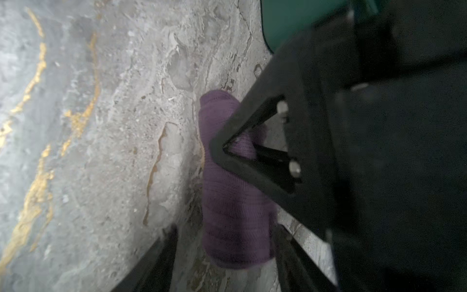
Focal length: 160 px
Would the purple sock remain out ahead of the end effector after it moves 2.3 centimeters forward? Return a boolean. False
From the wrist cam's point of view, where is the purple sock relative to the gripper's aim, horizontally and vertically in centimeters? right by 1.0, up by 0.6
